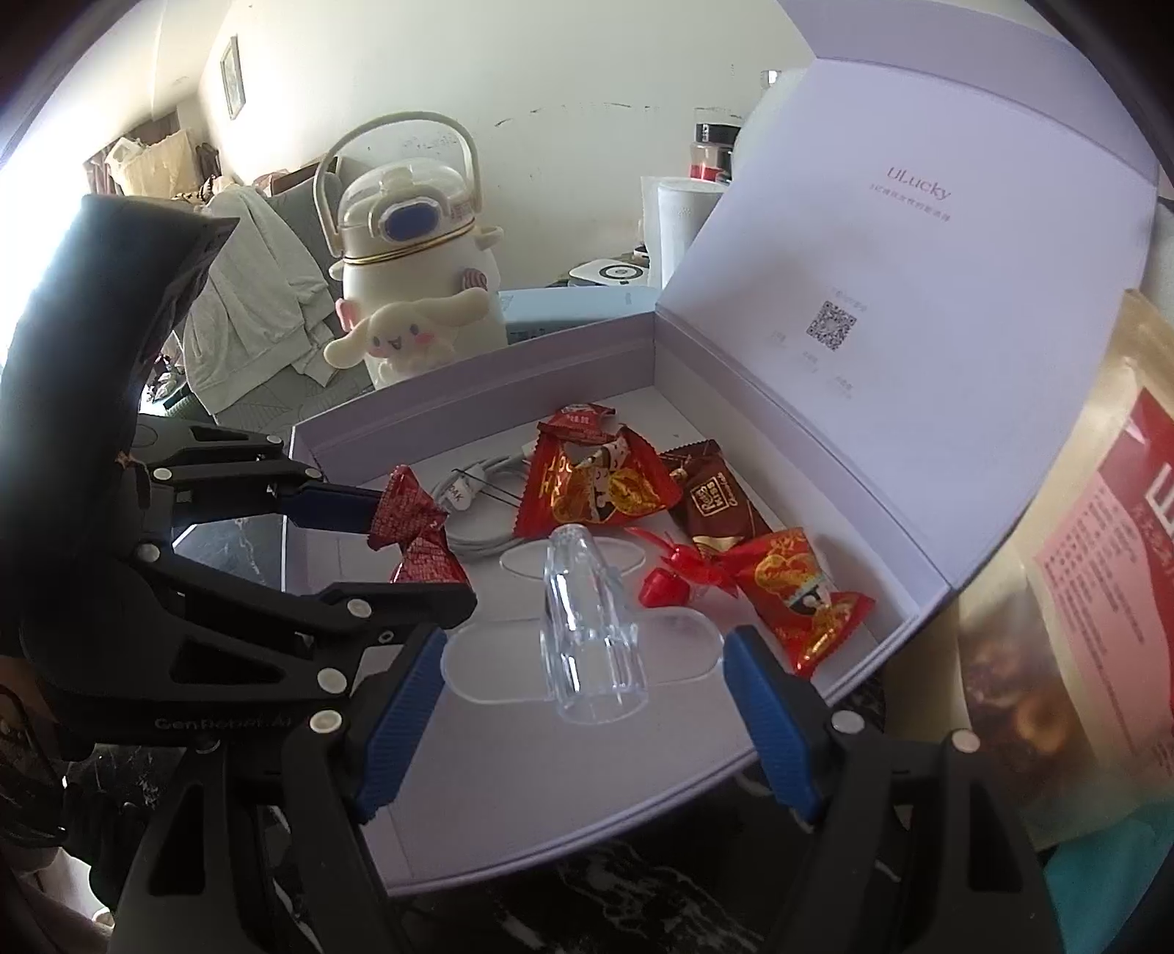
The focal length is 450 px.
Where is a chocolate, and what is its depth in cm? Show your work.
Pixel: (715, 511)
Opposite edges: (673, 518), (736, 480)
Apparent size = sqrt((736 - 673)**2 + (518 - 480)**2) = 74 px
Actual size ~ 3.6 cm
Distance = focal length * actual size / apparent size = 450 * 3.6 / 74 = 21.9 cm
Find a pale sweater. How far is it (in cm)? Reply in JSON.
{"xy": [263, 306], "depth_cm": 62.3}
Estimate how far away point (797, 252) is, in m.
0.175
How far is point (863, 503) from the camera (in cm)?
15.8
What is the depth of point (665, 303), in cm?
24.8
